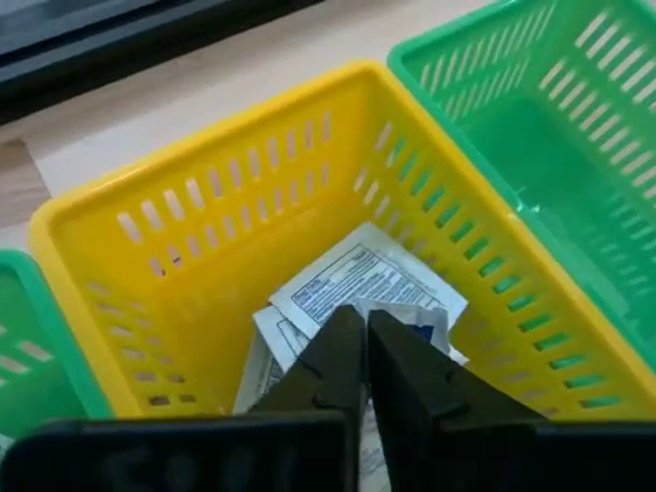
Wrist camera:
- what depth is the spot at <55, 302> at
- 10.3 cm
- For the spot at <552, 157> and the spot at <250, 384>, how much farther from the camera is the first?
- 6.5 cm
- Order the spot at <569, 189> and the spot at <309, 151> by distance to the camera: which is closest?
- the spot at <309, 151>
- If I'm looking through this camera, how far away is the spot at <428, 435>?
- 6.3 cm
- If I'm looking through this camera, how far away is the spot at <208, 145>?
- 12.6 cm
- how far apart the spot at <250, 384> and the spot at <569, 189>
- 16.6 cm
